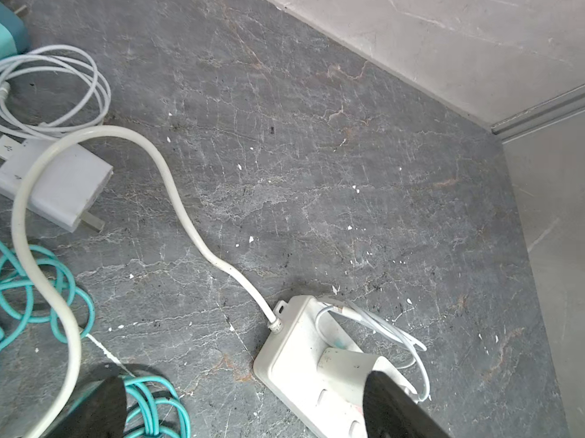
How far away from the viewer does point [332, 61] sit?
0.438 m
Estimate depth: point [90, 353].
0.186 m
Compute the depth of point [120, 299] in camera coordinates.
0.206 m
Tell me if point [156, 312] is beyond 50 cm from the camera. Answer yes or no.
No
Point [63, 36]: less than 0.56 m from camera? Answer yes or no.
Yes
